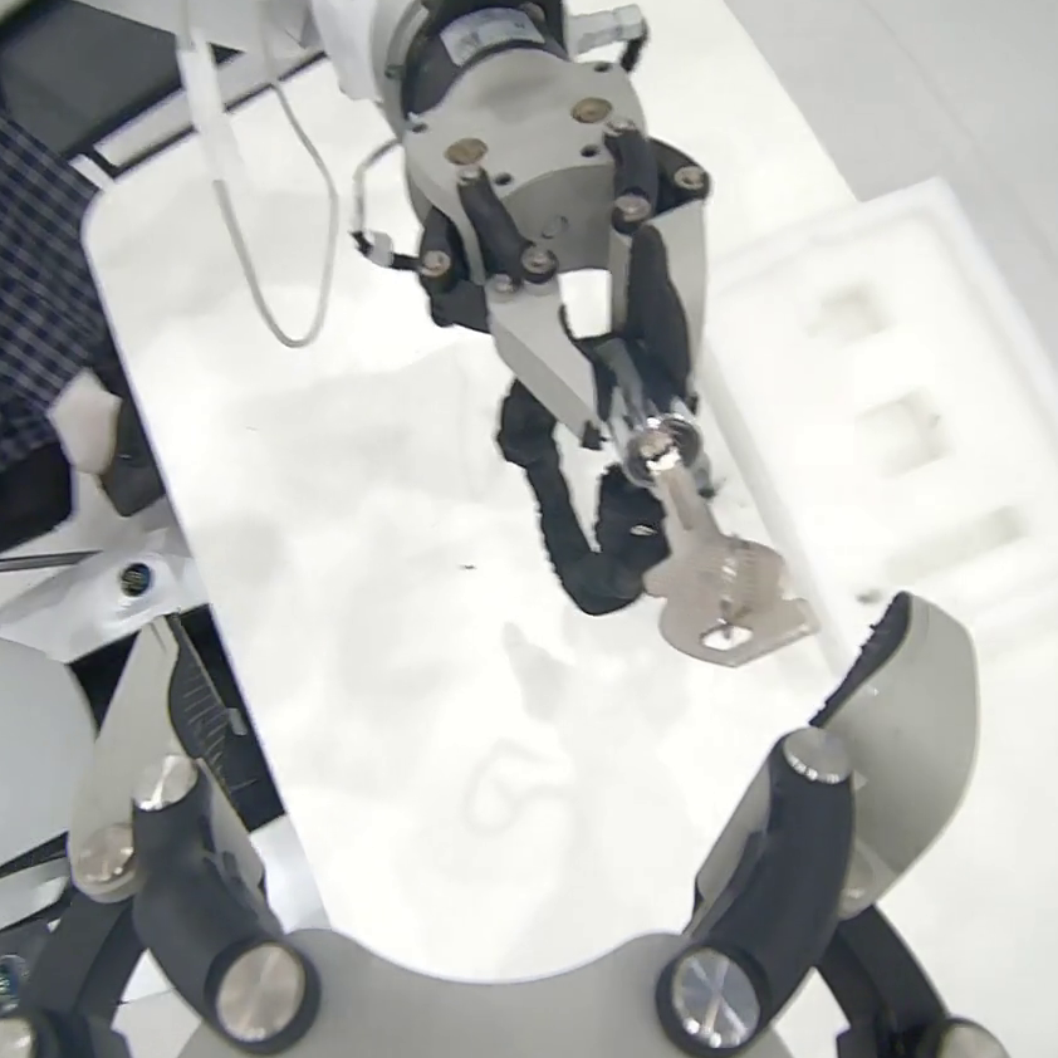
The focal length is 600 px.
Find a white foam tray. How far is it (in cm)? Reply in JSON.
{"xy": [985, 357], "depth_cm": 39.7}
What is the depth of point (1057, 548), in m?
0.381
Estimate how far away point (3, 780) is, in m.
0.374
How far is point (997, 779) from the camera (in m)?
0.404
